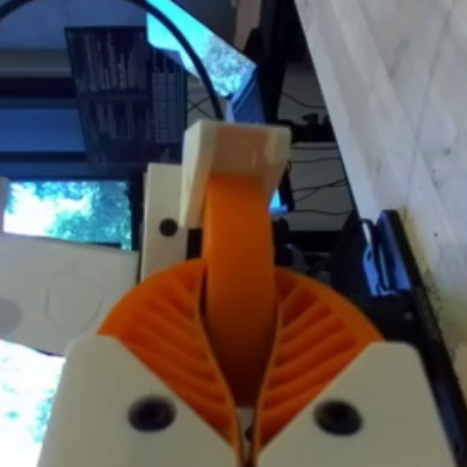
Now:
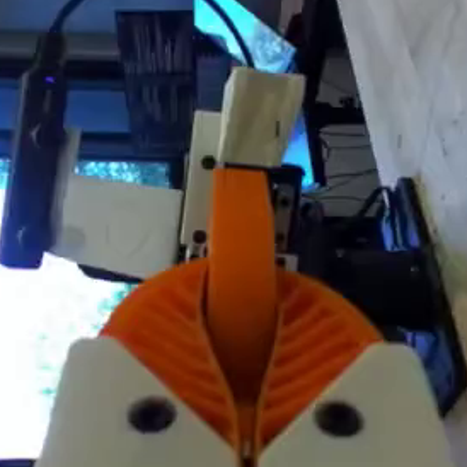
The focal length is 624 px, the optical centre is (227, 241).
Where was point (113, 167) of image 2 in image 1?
[71, 185]
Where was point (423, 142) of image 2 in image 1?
[408, 171]
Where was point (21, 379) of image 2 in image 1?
out of view
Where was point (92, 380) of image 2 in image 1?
on the gripper
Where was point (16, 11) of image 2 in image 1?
out of view
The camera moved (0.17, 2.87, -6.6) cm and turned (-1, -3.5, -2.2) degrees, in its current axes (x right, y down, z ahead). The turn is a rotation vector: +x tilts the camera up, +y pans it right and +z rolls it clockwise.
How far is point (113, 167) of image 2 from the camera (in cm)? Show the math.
Match in image 1: (71, 185)
Lens distortion: small
Corrected for the turn = (71, 185) rotated by (1, 3.5, 2.2) degrees = (113, 170)
Shift in y = 170 - 167 = 3 px, too small to triangulate
Depth by eye ≈ 340.0 cm
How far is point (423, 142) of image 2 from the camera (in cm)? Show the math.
Match in image 1: (408, 171)
Lens distortion: small
Corrected for the turn = (408, 171) rotated by (1, 3.5, 2.2) degrees = (453, 166)
Shift in x = 453 - 423 = 30 px
Pixels from centre = 453 - 227 = 226 px
Depth = (focal length × move right - pixels from centre × move ahead) / shift = (624 × 0.17 - 226 × (-6.6)) / 30 = (106.08 - (-1491.6)) / 30 = 1597.68 / 30 = 53.3 cm
